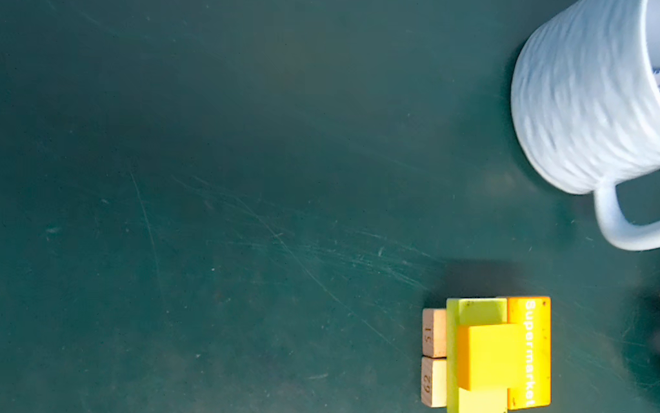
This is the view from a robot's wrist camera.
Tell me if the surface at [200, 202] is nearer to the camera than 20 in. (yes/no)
yes
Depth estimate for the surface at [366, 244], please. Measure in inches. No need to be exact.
roughly 9 in
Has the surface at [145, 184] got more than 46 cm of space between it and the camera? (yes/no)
no
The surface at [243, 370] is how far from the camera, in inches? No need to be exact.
roughly 8 in
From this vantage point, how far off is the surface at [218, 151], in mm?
roughly 224 mm
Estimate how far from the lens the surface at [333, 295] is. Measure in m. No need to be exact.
roughly 0.23 m
